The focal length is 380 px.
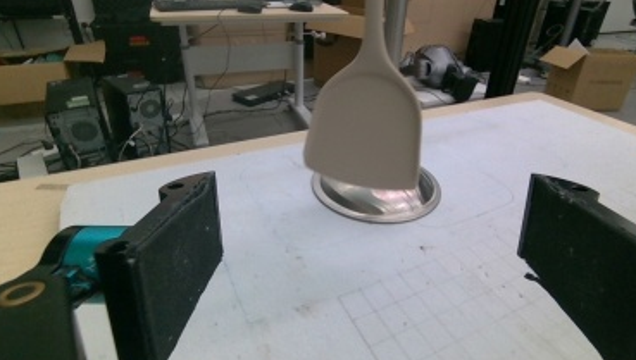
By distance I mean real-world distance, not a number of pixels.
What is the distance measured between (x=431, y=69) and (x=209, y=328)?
256.9 cm

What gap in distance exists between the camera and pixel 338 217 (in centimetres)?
38.4

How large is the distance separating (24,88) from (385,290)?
2.50 metres

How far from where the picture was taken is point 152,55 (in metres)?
2.52

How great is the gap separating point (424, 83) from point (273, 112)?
1122 mm

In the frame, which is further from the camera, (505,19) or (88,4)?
(88,4)

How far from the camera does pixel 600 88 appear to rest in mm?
2398

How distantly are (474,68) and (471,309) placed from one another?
3332 mm

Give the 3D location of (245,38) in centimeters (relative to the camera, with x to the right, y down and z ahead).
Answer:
(-37.3, -73.3, 193.8)

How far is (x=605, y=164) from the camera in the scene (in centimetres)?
49.2

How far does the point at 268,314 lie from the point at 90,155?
1.46 m

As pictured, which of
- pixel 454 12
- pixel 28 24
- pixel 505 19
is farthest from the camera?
pixel 454 12

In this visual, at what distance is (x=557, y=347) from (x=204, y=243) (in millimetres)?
280

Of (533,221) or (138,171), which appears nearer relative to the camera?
(533,221)

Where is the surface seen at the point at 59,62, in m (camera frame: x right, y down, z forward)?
(-1.420, -0.646, 2.091)

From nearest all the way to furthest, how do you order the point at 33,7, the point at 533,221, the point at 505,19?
1. the point at 533,221
2. the point at 505,19
3. the point at 33,7

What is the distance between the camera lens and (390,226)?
373 millimetres

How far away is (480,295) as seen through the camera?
11.77 inches

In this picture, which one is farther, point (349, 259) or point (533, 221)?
point (349, 259)

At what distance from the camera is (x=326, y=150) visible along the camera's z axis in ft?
1.04

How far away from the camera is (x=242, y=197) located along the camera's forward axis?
1.356ft

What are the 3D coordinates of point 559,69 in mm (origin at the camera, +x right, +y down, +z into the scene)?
(1666, -762, 2486)

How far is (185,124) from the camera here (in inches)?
81.75
